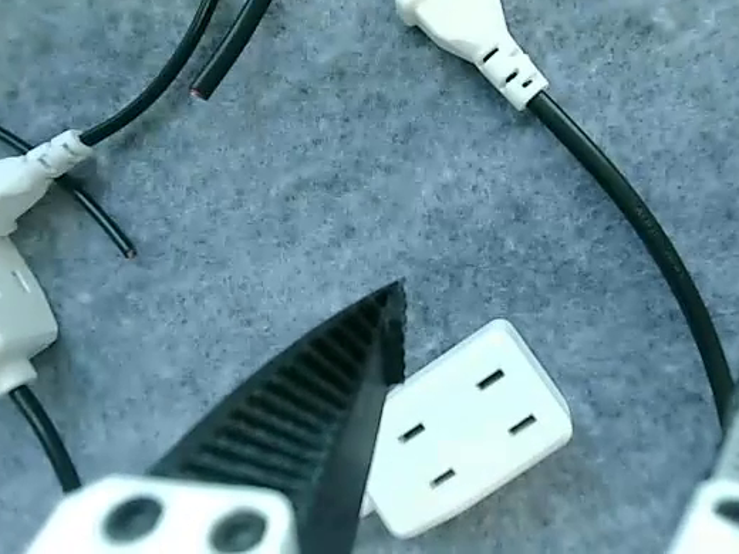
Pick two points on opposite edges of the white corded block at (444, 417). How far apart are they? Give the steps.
Real size ≈ 3.1 cm
Endpoints: (415, 375), (494, 491)
Size in pixels = √((494 - 415)² + (491 - 375)²) = 140 px
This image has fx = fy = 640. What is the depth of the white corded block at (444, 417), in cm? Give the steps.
Depth = focal length · real size / size in pixels = 640 · 3.1 / 140 = 14.2 cm
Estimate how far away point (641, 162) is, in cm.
15.3
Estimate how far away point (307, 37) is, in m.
0.168
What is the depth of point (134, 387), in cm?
17.7
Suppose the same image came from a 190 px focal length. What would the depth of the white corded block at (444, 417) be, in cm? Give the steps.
Depth = focal length · real size / size in pixels = 190 · 3.1 / 140 = 4.2 cm
